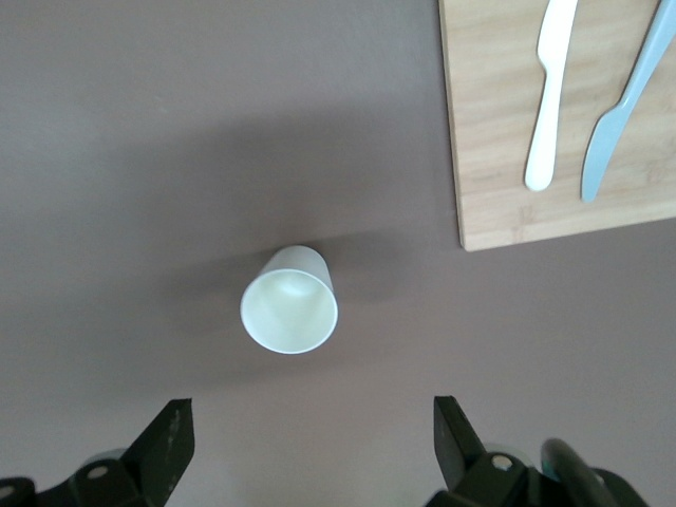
Q1. Am I right that the point at column 523, row 378 is closer to the camera than the point at column 439, row 172, or not?
A1. nope

Q2. Let me check the distance from the point at column 286, row 26 to the point at column 332, row 427.
A2. ~40.3 cm

Q3. Is the point at column 332, row 427 further back in the scene than the point at column 251, row 35?
A3. yep

Q4. what depth is the point at column 286, row 26 at
A4. ~32.1 cm

